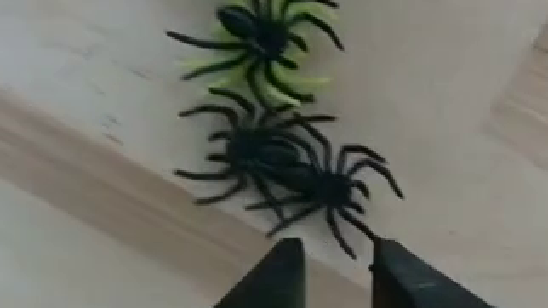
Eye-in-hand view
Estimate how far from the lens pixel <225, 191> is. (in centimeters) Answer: 13
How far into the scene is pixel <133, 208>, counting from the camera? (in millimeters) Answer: 129
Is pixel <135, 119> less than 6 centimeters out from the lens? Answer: nope
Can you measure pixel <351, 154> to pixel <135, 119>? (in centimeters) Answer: 5
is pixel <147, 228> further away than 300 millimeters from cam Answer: nope
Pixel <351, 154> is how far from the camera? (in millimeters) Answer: 123
